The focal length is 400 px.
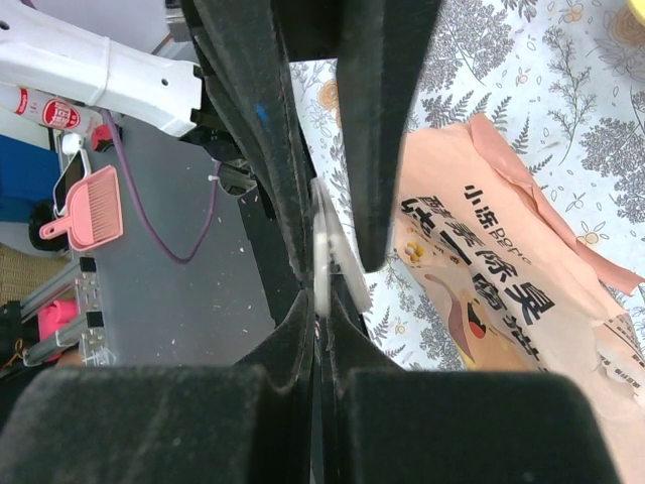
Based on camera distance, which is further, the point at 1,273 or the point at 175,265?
the point at 1,273

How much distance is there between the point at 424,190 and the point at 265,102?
0.196 meters

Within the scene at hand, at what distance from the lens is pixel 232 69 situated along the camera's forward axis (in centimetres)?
8.6

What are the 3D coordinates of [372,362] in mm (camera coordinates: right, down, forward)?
(10, 24, 80)

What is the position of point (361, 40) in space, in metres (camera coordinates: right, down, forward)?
(0.009, -0.047, 0.089)

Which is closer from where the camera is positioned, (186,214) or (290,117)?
(290,117)

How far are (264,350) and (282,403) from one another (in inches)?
1.72

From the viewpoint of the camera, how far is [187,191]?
624 millimetres

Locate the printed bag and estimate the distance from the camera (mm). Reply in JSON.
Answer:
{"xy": [504, 287], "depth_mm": 219}

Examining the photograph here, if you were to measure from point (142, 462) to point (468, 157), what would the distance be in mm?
292

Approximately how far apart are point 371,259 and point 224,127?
1.130 ft

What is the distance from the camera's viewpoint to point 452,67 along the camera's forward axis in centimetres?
41.6

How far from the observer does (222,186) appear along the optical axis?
0.583m

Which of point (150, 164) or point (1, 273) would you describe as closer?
point (150, 164)

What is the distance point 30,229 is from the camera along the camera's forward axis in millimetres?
1913

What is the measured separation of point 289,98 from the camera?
95 mm

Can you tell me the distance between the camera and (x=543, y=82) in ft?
1.205

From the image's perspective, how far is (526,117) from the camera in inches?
14.66
